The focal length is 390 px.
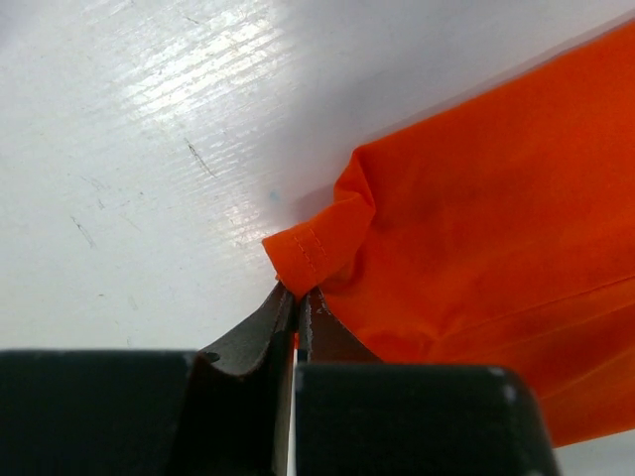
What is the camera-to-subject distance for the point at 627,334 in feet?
0.605

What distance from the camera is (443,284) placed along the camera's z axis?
0.175 m

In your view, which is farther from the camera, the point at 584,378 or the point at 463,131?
the point at 584,378

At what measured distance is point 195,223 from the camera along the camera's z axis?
168mm

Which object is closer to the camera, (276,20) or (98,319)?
(276,20)

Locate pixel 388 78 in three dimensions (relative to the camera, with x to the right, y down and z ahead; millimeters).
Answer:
(26, -58, 140)

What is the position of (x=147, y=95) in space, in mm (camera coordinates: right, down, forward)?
(-62, -54, 142)

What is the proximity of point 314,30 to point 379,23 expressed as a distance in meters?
0.022

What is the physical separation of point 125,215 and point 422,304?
0.451ft

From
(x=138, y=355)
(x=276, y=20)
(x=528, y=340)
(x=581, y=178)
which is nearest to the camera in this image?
(x=138, y=355)

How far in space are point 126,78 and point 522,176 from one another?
154 millimetres

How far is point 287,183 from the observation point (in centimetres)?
15.9

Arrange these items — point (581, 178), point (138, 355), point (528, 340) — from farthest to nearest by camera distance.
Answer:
point (528, 340) → point (581, 178) → point (138, 355)

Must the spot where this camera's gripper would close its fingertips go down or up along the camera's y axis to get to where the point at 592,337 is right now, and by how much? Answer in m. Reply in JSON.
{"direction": "down", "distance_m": 0.030}

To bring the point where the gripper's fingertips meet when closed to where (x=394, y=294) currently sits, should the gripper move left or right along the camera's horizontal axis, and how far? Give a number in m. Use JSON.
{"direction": "right", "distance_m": 0.042}

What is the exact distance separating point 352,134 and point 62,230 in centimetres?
13.2

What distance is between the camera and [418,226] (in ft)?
0.535

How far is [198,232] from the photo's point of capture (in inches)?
6.68

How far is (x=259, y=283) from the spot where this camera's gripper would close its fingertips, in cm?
3.9

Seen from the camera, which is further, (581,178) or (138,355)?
(581,178)

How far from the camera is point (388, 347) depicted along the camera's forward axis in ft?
0.618

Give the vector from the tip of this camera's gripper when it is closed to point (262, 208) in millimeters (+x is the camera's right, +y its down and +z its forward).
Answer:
(-17, -31, 15)

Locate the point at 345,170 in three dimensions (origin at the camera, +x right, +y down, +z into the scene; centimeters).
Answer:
(1.2, -2.8, 15.2)

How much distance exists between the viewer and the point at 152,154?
153mm

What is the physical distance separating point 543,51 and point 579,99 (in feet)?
0.074

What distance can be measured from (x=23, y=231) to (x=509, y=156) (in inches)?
8.13

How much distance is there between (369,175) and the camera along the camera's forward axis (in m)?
0.153
